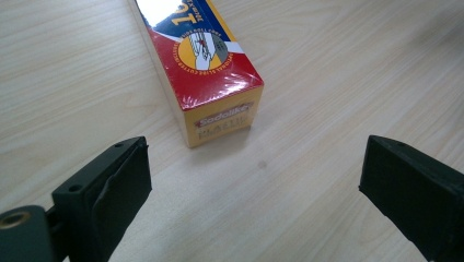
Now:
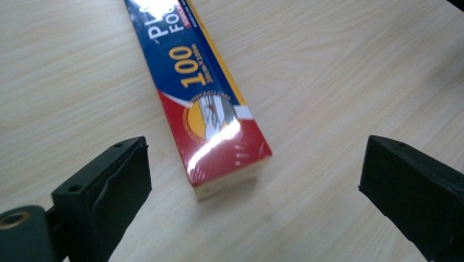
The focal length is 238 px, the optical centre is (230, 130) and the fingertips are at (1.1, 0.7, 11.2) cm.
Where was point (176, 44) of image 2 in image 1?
out of view
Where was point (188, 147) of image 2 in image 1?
[179, 77]
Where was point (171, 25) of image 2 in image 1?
out of view
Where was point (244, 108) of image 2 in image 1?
[235, 44]
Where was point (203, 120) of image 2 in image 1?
[193, 53]
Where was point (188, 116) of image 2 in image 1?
[179, 49]
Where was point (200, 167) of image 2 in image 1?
[191, 94]
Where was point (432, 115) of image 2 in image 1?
[426, 73]
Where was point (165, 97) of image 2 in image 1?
[156, 34]
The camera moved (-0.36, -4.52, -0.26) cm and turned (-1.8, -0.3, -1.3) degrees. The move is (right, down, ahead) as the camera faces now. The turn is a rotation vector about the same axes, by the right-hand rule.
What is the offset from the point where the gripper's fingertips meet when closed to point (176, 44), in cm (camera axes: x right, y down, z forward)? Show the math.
Match in image 1: out of view, so can't triangulate
Estimated depth ≈ 16.5 cm
Right of the camera = (x − centre x) × depth ÷ focal length = (176 − 230) × 16.5 ÷ 238 = -3.7 cm
Down from the camera = (y − centre y) × depth ÷ focal length = (44 − 130) × 16.5 ÷ 238 = -6.0 cm
Offset = (right, down, depth) − fingertips = (-3.7, -6.0, 16.5) − (1.1, 0.7, 11.2) = (-4.8, -6.7, 5.3) cm
Would the fingertips close on that exact spot? no
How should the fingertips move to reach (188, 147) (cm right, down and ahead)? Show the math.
Match in image 1: (179, 77)
Lens distortion: small
With the camera's turn undone = (179, 77) rotated by (1.8, 0.3, 1.3) degrees = (181, 68)
Parallax in y = 68 − 147 = -79 px
Pixels from centre = 68 − 130 = -62 px
Depth = (focal length × move down − pixels from centre × move ahead) ÷ parallax = (238 × (-4.52) − (-62) × (-0.26)) ÷ (-79) = (-1075.76 − 16.12) ÷ (-79) = -1091.88 ÷ (-79) = 13.8 cm
Right of the camera = (x − centre x) × depth ÷ focal length = (188 − 230) × 13.8 ÷ 238 = -2.4 cm
Down from the camera = (y − centre y) × depth ÷ focal length = (147 − 130) × 13.8 ÷ 238 = 1.0 cm
Offset = (right, down, depth) − fingertips = (-2.4, 1.0, 13.8) − (1.1, 0.7, 11.2) = (-3.5, 0.3, 2.6) cm
Would the fingertips close on that exact spot? no
